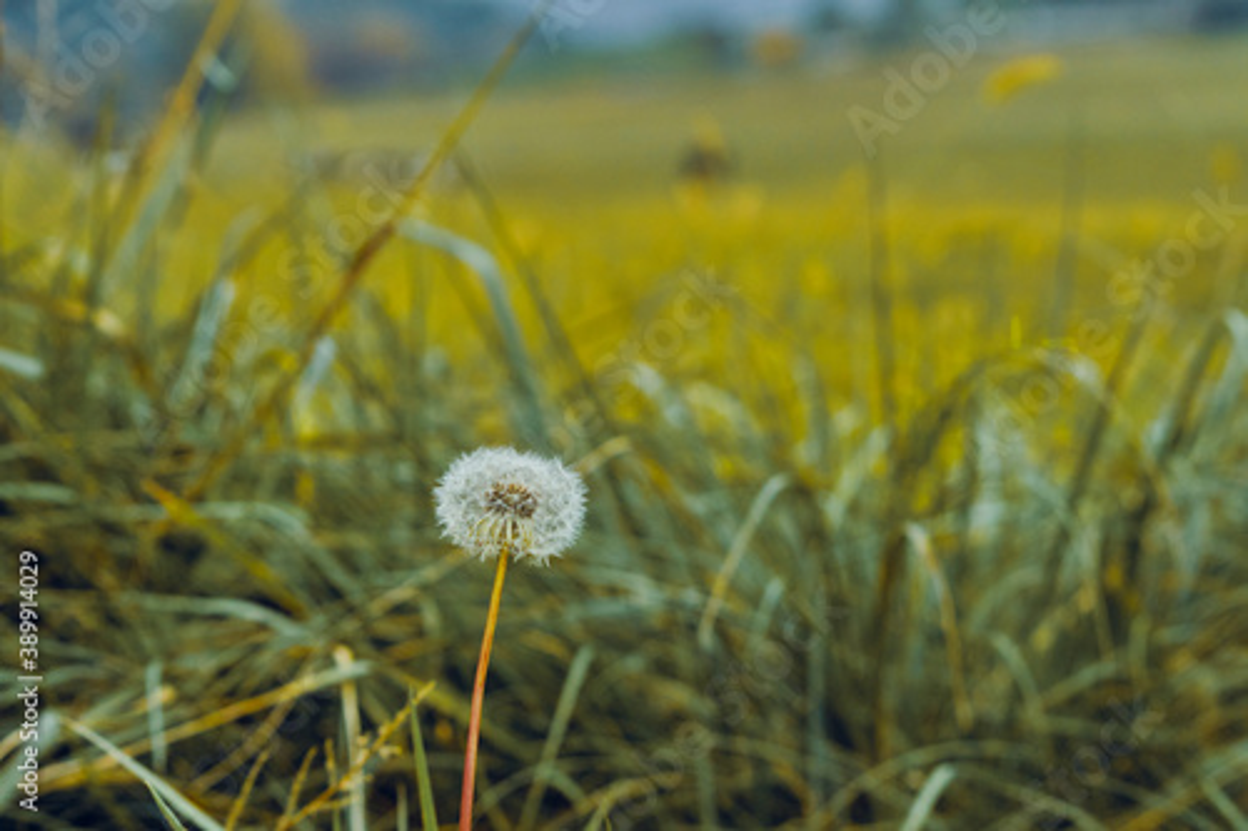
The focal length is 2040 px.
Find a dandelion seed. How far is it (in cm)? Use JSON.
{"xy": [510, 505], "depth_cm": 59.1}
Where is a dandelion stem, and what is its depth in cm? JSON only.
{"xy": [480, 697], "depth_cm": 58.4}
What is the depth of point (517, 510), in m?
0.592
